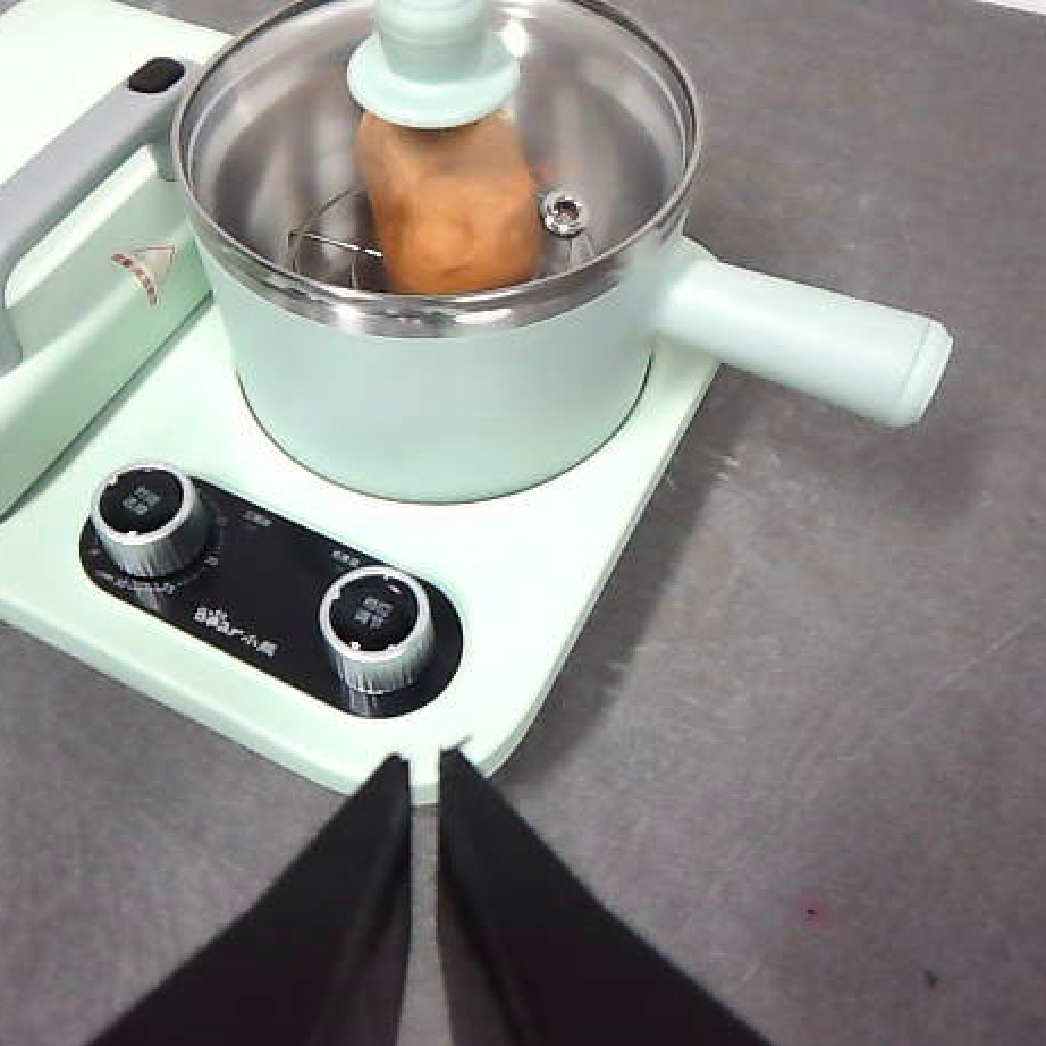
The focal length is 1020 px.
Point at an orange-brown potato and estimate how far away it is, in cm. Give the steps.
Pixel: (454, 205)
Opposite edges: (374, 210), (533, 184)
Apparent size = √((533 − 374)² + (210 − 184)²) = 161 px
Actual size ≈ 5.1 cm
Distance from the camera = focal length × actual size ÷ apparent size = 1020 × 5.1 ÷ 161 = 32.3 cm
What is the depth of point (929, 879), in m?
0.325
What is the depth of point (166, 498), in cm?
32.2
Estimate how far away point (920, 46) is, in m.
0.569
